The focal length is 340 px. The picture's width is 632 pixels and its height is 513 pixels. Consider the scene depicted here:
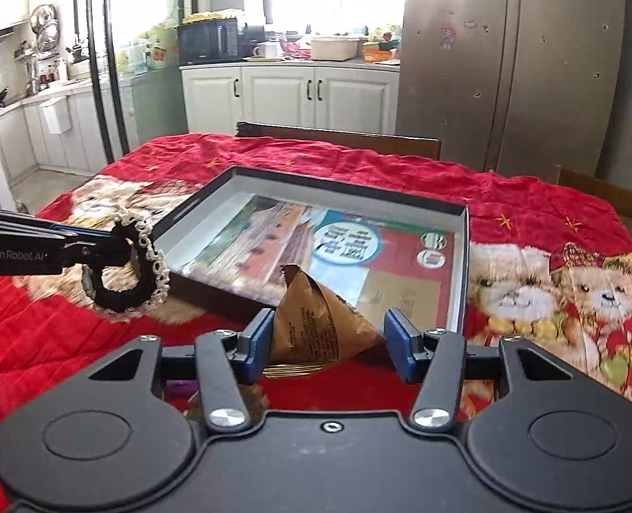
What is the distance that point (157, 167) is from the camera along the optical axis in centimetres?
57.2

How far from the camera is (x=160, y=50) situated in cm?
177.2

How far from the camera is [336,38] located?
154.8 centimetres

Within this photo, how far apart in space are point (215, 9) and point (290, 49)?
2.474 feet

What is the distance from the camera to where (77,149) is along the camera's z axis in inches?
90.82

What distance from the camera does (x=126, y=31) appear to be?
1518mm

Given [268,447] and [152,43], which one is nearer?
[268,447]

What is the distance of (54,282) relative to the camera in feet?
1.091

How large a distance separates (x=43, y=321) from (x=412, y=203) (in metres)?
0.443

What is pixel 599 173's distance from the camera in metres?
1.111

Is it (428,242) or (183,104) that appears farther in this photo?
(183,104)

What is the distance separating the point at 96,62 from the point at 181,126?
0.863m

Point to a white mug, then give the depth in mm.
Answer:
[265,50], 1716 mm

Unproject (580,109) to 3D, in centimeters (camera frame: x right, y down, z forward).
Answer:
(102.6, -55.4, 97.2)

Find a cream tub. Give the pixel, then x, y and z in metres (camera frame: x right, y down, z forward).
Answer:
(333,48), at (0.083, -1.080, 1.582)

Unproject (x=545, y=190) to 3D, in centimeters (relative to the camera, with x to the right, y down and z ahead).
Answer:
(38.1, -10.3, 48.0)

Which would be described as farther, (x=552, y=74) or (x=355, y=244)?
(x=552, y=74)

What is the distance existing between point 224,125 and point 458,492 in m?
2.188

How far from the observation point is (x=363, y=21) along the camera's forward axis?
5.563 feet
